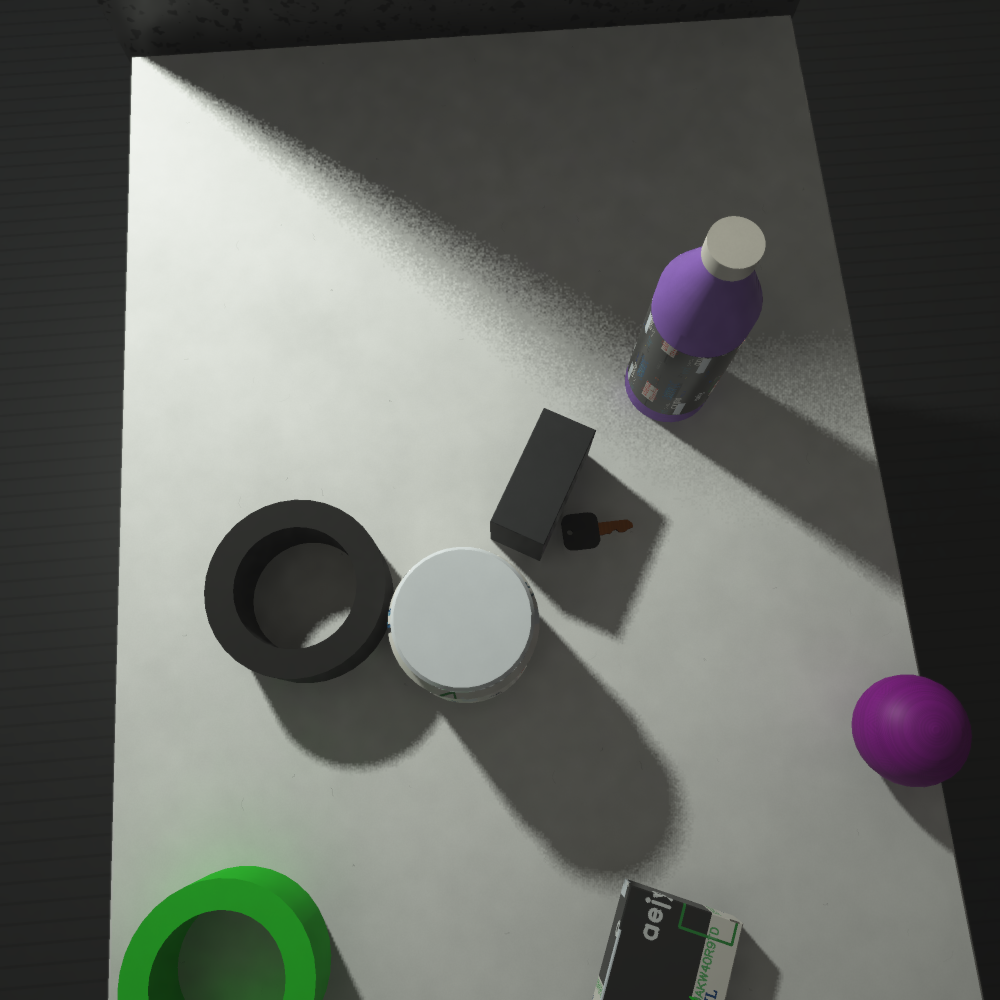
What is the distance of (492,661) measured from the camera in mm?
494

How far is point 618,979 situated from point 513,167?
559 mm

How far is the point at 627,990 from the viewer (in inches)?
20.30

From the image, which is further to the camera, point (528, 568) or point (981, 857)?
point (981, 857)

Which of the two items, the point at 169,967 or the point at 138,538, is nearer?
the point at 169,967

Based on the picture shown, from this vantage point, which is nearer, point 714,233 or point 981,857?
point 714,233

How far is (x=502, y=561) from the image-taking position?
1.667 feet

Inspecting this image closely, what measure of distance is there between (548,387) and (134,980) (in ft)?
1.45

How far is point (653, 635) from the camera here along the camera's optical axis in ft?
1.94

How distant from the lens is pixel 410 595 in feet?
1.65

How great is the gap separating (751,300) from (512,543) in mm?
214

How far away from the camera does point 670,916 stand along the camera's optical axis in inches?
20.70

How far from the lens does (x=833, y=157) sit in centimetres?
157.8

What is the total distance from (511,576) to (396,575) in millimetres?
123

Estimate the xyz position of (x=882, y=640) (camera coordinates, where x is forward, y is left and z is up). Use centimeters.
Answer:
(59.2, -25.4, -9.3)

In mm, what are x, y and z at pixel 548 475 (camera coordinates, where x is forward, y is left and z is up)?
(564, -31, 15)

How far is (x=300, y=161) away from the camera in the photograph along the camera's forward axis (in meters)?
0.68
